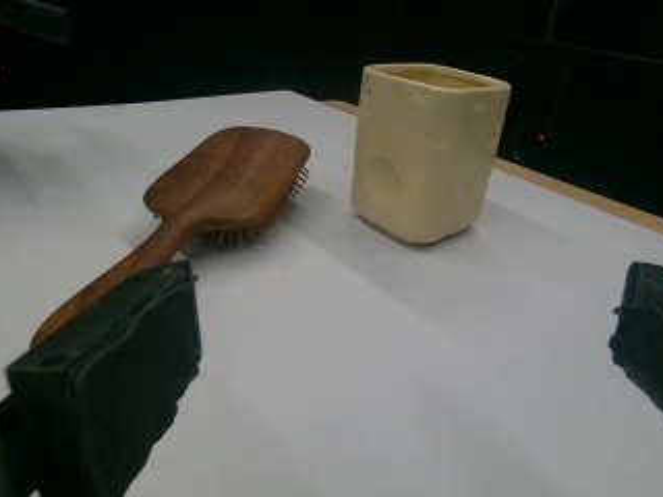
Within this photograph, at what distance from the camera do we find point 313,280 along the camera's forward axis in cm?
27.5

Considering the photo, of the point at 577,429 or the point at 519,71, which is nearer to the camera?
the point at 577,429

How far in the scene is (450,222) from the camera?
0.310 m

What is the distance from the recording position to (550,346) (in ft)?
0.762

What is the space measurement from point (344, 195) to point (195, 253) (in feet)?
0.475

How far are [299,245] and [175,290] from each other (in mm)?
232

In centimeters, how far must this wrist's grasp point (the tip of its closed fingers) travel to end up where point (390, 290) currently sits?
16.0

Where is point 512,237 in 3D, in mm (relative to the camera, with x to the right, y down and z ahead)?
(143, -9, 345)

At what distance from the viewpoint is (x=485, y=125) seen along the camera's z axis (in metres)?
0.284

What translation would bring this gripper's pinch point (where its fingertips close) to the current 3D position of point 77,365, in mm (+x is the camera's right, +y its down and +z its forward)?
(-49, 8, -53)

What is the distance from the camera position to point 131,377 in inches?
2.67

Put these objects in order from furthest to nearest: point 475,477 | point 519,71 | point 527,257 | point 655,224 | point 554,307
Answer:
point 519,71 → point 655,224 → point 527,257 → point 554,307 → point 475,477

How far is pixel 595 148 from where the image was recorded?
1582 mm

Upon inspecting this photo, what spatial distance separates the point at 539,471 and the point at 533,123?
1.952m

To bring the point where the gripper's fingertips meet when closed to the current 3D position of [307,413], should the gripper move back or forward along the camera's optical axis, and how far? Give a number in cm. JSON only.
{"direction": "forward", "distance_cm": 7.9}

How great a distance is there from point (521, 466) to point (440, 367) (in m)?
0.057

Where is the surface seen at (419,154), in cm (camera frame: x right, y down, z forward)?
(5.5, -5.9, 27.7)

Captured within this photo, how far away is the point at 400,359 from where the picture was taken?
0.722 feet

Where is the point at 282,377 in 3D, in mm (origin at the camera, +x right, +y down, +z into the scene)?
(-22, 59, 207)

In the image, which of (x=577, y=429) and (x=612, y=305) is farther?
(x=612, y=305)

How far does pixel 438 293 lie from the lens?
27.0 cm

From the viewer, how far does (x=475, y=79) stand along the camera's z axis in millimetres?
314

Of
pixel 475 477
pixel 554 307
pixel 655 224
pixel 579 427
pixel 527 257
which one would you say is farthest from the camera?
pixel 655 224

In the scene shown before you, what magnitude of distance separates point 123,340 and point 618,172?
1778mm

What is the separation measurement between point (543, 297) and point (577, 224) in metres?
0.137

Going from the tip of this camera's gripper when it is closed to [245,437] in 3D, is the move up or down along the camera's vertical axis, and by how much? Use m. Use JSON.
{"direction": "down", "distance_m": 0.068}
